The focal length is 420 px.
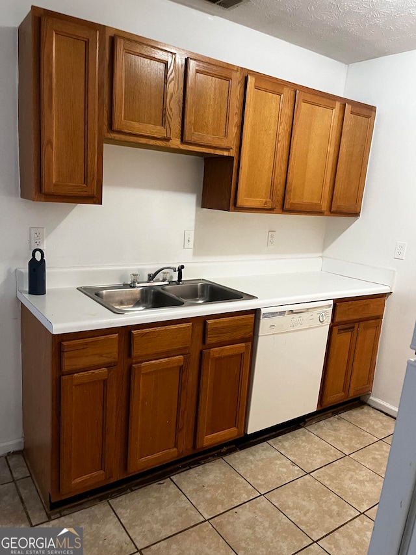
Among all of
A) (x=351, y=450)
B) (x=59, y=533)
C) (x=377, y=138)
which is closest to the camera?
(x=59, y=533)

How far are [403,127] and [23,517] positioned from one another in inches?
130

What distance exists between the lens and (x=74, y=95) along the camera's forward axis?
1.91 meters

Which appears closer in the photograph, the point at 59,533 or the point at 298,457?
the point at 59,533

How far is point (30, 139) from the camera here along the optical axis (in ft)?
6.29

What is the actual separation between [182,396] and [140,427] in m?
0.26

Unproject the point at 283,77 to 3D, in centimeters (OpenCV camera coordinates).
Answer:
(53, -141, 296)

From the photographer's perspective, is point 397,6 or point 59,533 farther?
point 397,6

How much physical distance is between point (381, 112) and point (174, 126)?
1789 mm

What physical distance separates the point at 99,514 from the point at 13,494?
453mm

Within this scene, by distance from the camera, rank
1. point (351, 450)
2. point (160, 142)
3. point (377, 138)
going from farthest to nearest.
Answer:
point (377, 138) → point (351, 450) → point (160, 142)

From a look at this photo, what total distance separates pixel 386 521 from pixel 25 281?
1.92 m

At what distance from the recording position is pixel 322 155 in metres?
2.91

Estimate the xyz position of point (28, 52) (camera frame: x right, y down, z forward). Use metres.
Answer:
(-0.79, -0.99, 1.84)

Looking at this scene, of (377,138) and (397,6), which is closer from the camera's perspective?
(397,6)

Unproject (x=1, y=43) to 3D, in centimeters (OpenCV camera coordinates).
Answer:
(-98, -111, 200)

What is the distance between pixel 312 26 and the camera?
2.61 meters

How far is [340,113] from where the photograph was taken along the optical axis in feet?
9.61

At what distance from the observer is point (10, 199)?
2137 millimetres

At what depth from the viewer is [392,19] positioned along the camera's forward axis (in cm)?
243

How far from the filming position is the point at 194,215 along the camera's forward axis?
2.78 metres

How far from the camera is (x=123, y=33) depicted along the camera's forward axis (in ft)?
6.50

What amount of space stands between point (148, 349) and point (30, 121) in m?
1.17
